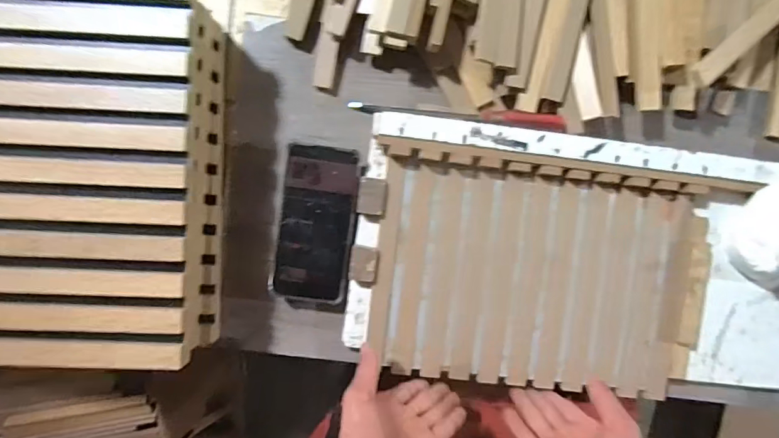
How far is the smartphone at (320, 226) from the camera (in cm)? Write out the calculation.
Edge pixels: (328, 146), (306, 303)
Physical size across the line of sight ≈ 16.7 cm
Apparent size = √((328 − 306)² + (303 − 146)²) = 159 px
Focal length ≈ 460 px
Depth = focal length × physical size / apparent size = 460 × 16.7 / 159 = 48.3 cm
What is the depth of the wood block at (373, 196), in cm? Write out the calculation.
Edge pixels: (372, 177), (372, 216)
Physical size across the line of sight ≈ 4.0 cm
Apparent size = 216 − 177 = 39 px
Depth = focal length × physical size / apparent size = 460 × 4.0 / 39 = 47.2 cm
